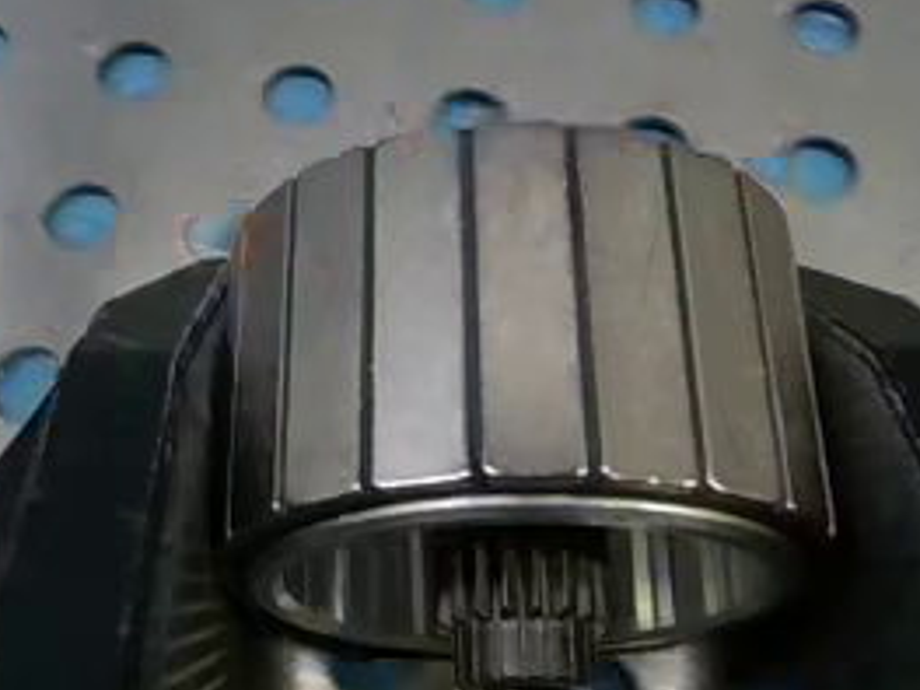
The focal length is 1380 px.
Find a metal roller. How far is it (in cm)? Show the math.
Position in the image: (529, 439)
Opposite edges: (236, 413), (813, 413)
Apparent span = 813 - 236 = 577 px
Physical span ≈ 3.3 cm
Depth = focal length × physical span / apparent span = 1380 × 3.3 / 577 = 7.9 cm
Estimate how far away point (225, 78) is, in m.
0.124
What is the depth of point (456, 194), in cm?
8.2
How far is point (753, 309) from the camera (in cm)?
8.1
